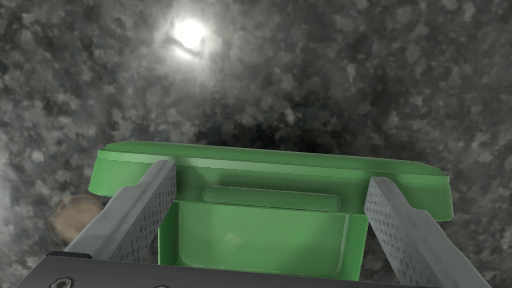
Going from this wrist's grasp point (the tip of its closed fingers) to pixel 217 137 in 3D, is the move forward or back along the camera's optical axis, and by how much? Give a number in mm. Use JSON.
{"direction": "forward", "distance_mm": 180}

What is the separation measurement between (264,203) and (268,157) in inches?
1.00

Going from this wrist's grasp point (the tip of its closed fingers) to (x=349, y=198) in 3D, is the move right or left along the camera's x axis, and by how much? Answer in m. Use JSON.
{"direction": "right", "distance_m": 0.041}

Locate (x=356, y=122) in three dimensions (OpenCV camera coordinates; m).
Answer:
(0.105, -0.022, 0.333)

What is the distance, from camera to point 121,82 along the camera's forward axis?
1.085 ft

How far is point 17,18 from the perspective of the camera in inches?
12.53

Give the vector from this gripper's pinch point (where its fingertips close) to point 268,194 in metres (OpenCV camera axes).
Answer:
(-0.001, 0.004, -0.003)

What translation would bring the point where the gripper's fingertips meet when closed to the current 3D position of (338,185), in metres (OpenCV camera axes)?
(0.035, 0.000, 0.004)

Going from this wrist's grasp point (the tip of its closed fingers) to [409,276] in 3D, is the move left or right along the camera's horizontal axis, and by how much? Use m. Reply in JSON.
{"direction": "right", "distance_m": 0.046}

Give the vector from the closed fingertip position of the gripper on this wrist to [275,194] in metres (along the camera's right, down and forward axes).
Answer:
(0.002, 0.004, -0.002)

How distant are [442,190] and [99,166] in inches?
7.25

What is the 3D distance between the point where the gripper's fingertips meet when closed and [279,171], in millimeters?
10

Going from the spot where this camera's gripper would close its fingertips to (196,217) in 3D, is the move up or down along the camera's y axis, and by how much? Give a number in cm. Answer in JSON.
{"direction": "down", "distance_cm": 6.2}

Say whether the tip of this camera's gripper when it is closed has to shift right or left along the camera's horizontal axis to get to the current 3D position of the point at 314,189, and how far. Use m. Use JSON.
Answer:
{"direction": "right", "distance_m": 0.023}

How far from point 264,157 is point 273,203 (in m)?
0.026

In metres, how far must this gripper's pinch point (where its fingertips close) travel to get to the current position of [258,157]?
0.018

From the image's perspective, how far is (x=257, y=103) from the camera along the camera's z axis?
0.332 metres

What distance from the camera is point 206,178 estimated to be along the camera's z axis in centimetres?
16.7

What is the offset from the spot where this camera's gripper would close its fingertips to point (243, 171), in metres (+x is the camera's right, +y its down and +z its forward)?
(-0.014, -0.007, 0.006)

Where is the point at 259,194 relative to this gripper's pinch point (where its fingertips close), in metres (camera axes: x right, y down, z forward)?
(-0.006, 0.004, -0.003)
